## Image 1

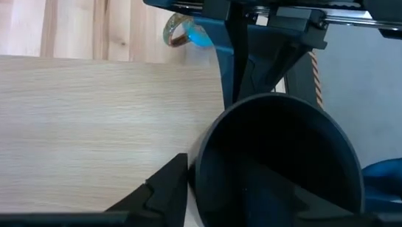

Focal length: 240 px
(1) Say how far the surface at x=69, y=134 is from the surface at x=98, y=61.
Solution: Around 0.076 m.
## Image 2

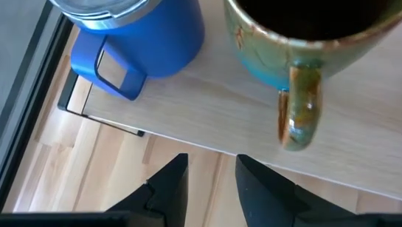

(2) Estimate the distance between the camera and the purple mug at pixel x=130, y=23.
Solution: 0.160 m from the camera.
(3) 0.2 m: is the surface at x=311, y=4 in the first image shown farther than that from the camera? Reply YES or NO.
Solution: NO
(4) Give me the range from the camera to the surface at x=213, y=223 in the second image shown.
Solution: Depth: 0.353 m.
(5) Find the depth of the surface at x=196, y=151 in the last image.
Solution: 0.389 m, roughly.
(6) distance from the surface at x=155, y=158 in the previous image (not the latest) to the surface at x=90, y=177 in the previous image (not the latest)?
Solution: Roughly 0.060 m.
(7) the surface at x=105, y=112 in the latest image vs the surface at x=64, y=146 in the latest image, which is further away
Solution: Farther: the surface at x=64, y=146 in the latest image
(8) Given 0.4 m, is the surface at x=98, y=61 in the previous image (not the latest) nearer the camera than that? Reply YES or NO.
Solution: YES
